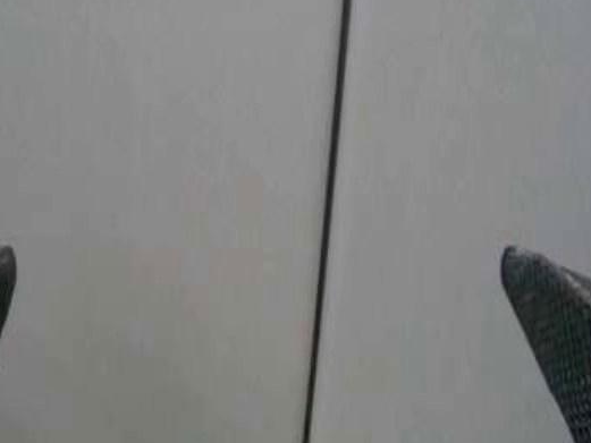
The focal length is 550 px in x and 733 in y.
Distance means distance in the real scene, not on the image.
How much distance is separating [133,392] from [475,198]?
0.337 metres

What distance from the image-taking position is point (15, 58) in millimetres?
405

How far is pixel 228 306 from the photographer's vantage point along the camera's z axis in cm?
49.8

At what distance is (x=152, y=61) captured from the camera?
42.4cm

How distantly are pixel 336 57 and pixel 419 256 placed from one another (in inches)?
6.16

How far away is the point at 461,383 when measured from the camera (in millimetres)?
562

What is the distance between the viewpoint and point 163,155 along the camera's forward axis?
448mm

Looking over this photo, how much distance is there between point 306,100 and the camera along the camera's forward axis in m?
0.454

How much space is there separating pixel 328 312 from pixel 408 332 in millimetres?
79

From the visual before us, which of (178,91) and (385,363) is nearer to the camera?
(178,91)

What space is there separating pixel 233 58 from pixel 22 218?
8.08 inches

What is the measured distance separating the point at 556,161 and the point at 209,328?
1.037 ft

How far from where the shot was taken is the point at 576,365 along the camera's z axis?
103 mm

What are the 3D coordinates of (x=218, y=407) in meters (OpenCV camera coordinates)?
(-0.076, 0.136, 0.530)

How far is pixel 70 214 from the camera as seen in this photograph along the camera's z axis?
1.471 feet

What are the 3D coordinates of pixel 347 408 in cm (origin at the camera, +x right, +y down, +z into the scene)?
(4.9, 13.8, 55.2)

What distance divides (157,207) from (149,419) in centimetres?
16.9

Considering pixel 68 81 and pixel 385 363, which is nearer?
pixel 68 81

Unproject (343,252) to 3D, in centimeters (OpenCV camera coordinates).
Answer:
(4.0, 2.0, 50.0)

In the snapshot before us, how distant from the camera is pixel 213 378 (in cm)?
52.0
